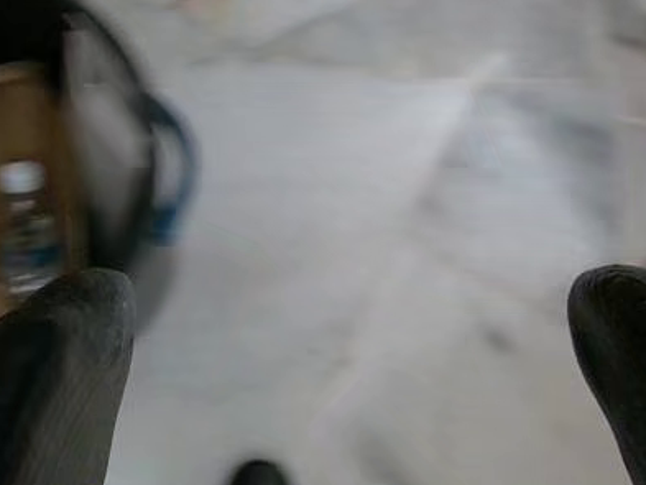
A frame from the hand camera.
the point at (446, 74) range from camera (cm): 70.6
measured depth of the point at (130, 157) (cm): 43.5
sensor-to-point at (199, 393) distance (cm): 63.7
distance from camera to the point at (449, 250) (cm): 68.0
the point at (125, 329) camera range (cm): 9.5
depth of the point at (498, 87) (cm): 71.2
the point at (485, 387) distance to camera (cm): 66.6
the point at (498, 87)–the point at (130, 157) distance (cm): 42.7
